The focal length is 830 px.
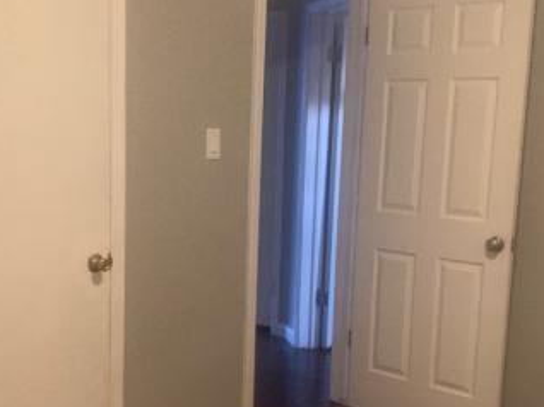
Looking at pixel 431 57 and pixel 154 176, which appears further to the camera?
pixel 431 57

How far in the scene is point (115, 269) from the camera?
9.13ft

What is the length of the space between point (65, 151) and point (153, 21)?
57cm

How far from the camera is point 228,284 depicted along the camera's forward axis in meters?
3.25

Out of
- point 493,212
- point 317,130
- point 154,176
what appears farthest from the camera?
point 317,130

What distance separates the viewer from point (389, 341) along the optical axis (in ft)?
12.5

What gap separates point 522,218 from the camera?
351cm

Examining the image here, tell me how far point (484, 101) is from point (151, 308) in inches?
62.1

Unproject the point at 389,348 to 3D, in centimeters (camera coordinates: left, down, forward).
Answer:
(-53, 66, 380)

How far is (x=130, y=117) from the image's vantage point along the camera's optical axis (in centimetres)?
278

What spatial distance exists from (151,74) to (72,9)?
382mm

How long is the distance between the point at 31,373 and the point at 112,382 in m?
0.34

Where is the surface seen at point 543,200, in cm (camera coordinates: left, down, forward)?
(-109, -1, 345)

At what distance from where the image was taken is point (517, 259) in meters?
3.53

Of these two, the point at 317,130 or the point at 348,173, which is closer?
the point at 348,173

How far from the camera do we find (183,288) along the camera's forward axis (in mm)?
3065

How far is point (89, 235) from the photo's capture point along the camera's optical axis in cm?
269

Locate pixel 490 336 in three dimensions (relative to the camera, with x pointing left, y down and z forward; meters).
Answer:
(-0.90, 0.55, 3.50)

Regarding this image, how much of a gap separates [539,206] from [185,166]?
1.47 metres

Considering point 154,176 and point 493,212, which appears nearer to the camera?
point 154,176

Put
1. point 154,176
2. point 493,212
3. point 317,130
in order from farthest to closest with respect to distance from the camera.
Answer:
point 317,130
point 493,212
point 154,176

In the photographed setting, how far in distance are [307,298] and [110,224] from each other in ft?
7.98

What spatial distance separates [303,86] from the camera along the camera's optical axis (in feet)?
16.4
